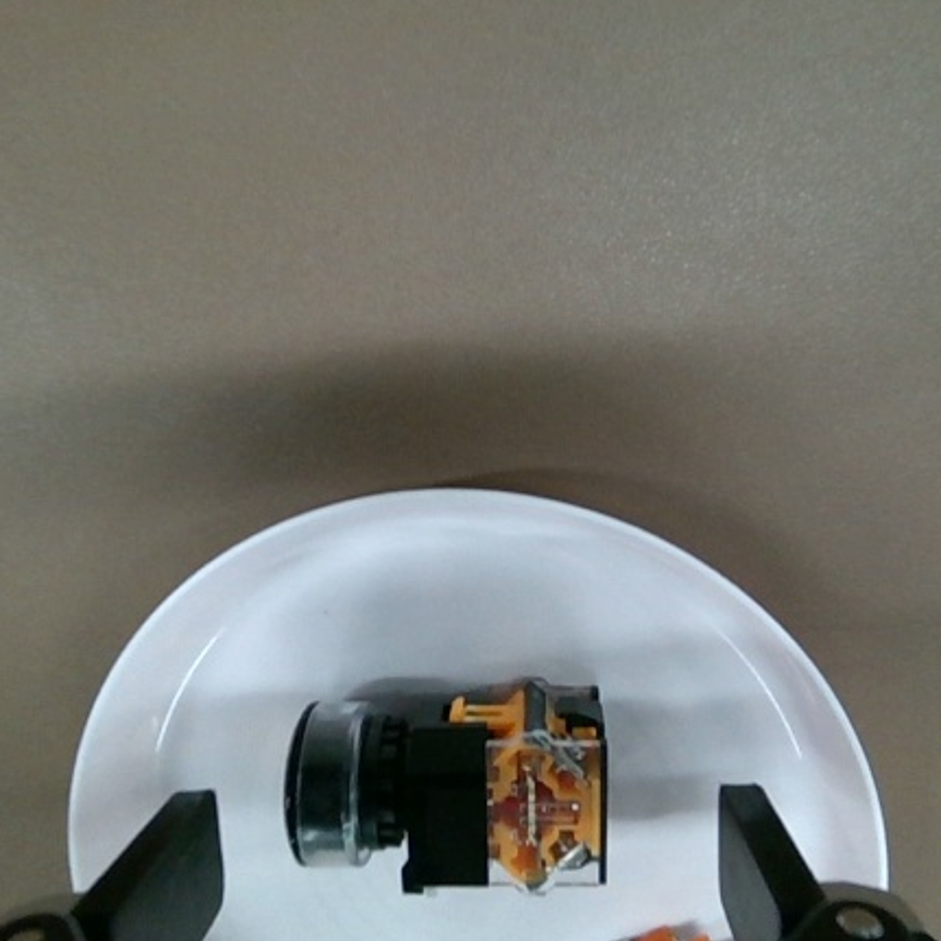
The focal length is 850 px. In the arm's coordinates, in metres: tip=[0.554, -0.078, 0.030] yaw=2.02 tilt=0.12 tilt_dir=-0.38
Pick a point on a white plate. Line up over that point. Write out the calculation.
White plate: at (468, 588)
Spot straight below the gripper: (476, 772)
Error right in the picture ≈ -0.004 m
Error up in the picture ≈ 0.034 m
Picture right, in the arm's axes = (cos(yaw), sin(yaw)) = (cos(2.02), sin(2.02)) = (-0.434, 0.901)
Picture up, in the arm's axes = (-sin(yaw), cos(yaw)) = (-0.901, -0.434)
Move = error right · picture right + error up · picture up = -0.004 · (-0.434, 0.901) + 0.034 · (-0.901, -0.434) = (-0.029, -0.018) m
New position = tip + move = (0.554, -0.078) + (-0.029, -0.018) = (0.525, -0.096) m
Length of the move = √((-0.029)² + (-0.018)²) = 0.034 m
Lined up before moving (within 0.02 m)? 0.034 ≥ 0.02, so no
